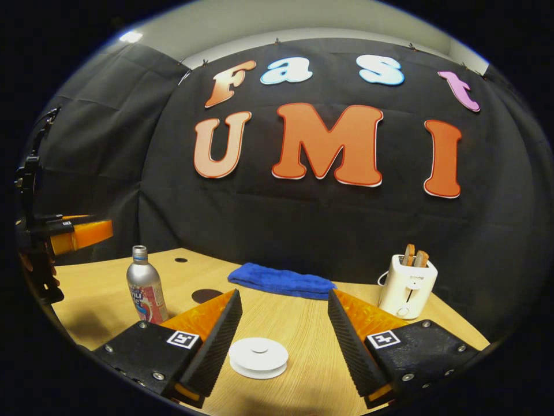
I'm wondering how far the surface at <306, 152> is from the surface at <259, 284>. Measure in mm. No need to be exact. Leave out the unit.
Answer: 507
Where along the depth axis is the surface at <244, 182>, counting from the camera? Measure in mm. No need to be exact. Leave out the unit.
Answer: 662
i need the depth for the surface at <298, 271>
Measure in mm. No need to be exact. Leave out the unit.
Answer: 643
